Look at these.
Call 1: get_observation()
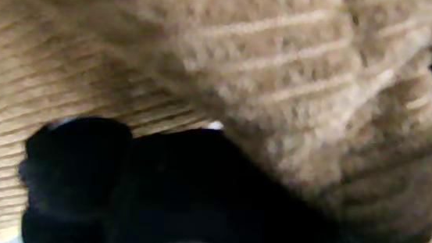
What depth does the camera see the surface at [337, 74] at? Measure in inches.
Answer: 2.6 inches
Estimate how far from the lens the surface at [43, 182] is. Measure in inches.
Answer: 3.2 inches
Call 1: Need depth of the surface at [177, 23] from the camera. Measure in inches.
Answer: 2.4 inches
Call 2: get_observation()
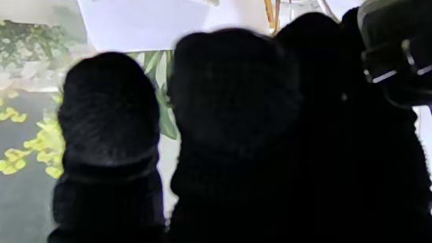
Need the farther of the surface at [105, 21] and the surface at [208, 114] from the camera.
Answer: The surface at [105, 21]
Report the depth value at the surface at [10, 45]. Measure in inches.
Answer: 17.2 inches
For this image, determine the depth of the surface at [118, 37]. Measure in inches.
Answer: 19.6 inches
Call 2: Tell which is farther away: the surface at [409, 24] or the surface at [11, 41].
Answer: The surface at [11, 41]
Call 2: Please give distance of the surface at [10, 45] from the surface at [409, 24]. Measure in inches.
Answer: 16.9 inches
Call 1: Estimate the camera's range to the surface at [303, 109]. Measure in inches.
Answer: 2.5 inches
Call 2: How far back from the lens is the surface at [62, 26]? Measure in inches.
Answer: 18.2 inches
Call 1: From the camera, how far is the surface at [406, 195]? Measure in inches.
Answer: 2.8 inches
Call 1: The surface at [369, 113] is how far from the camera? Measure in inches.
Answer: 2.8 inches
